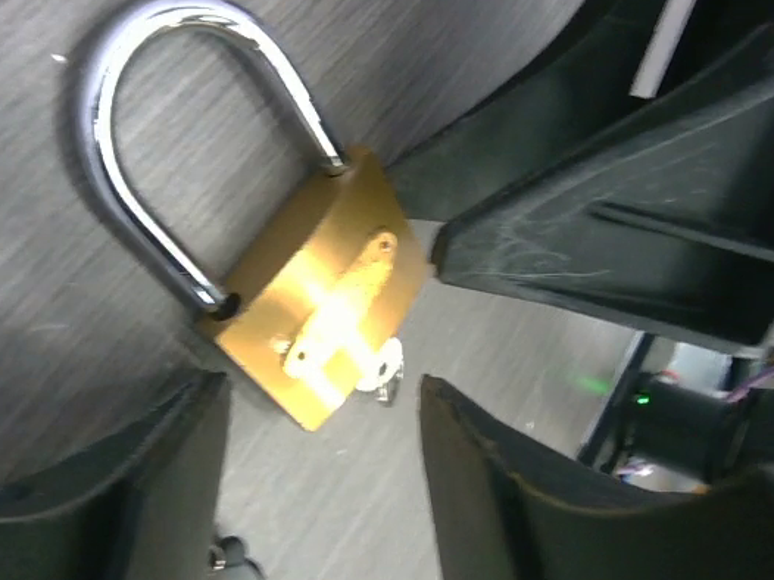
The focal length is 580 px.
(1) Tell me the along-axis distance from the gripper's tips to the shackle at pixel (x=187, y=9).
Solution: 4.1 cm
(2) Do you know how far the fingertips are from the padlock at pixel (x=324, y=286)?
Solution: 2.5 cm
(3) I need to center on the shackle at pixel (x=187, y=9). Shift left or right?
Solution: Left
